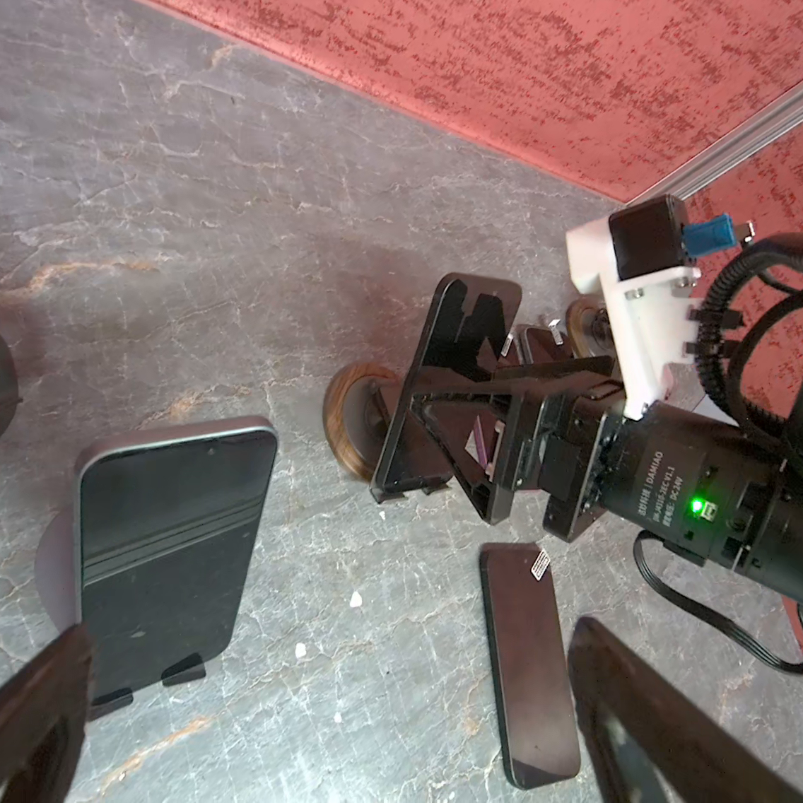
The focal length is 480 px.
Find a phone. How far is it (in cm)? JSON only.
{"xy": [170, 497], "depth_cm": 17.2}
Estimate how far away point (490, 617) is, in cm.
36.4
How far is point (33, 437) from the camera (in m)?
0.268
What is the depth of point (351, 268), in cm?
43.0
